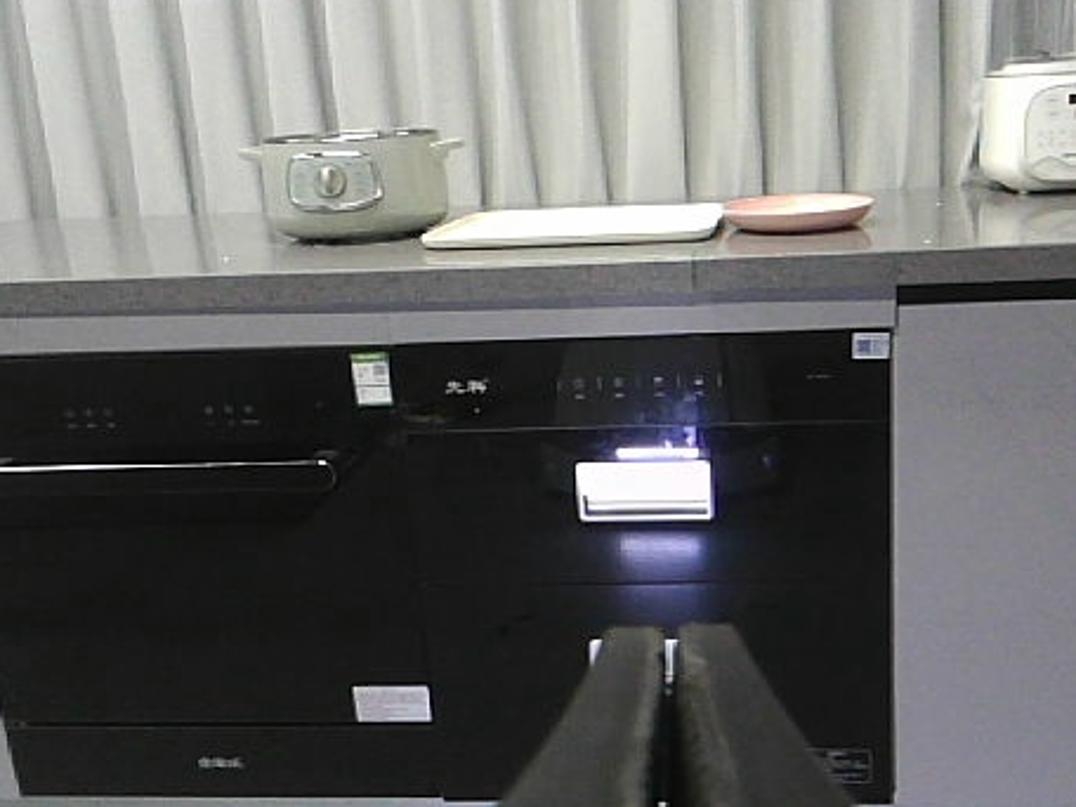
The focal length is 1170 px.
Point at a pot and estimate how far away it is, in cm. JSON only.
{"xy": [345, 185], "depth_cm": 159.0}
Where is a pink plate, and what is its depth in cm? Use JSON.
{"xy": [753, 220], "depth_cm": 153.2}
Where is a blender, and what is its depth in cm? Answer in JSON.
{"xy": [1058, 90], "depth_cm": 162.7}
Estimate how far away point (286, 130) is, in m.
1.973
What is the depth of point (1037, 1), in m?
1.699
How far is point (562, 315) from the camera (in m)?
1.331
